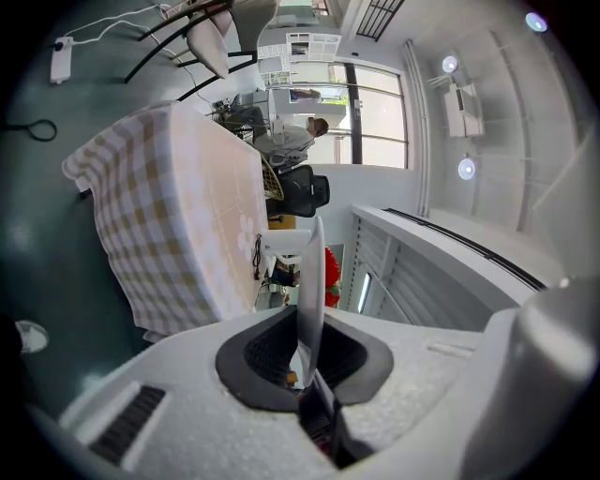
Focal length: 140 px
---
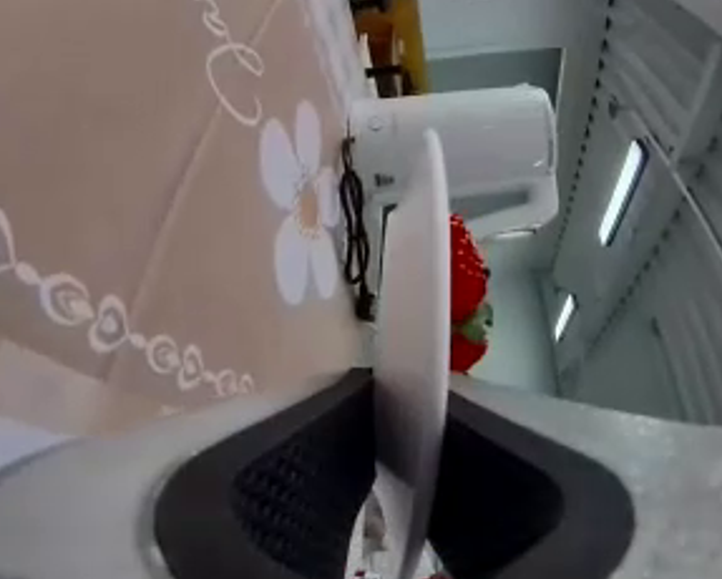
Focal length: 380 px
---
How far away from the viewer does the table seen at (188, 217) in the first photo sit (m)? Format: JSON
{"estimate_m": 0.22}

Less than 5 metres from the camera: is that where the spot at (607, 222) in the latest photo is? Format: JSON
{"estimate": true}

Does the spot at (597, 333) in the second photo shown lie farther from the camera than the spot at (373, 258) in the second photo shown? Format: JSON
{"estimate": true}

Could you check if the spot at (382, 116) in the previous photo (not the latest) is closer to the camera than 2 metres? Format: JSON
{"estimate": false}

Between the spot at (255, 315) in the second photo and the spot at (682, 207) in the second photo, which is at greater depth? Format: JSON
{"estimate": "spot at (682, 207) in the second photo"}

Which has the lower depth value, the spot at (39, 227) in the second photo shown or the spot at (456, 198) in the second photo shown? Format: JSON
{"estimate": "spot at (39, 227) in the second photo shown"}

